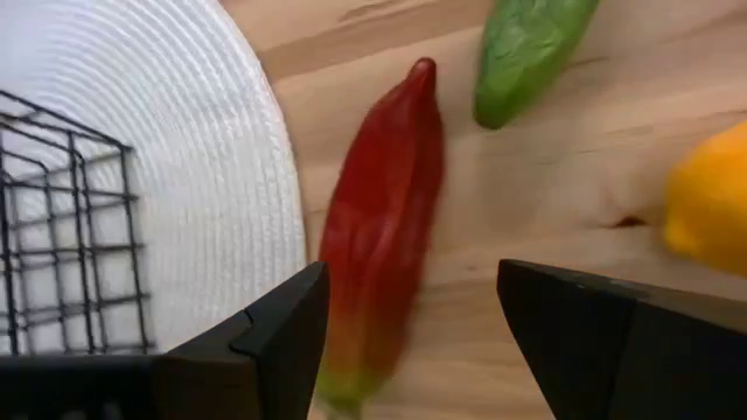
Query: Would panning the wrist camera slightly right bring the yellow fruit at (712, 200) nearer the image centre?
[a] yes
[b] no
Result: a
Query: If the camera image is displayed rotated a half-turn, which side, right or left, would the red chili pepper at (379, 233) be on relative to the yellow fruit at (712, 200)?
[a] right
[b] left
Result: a
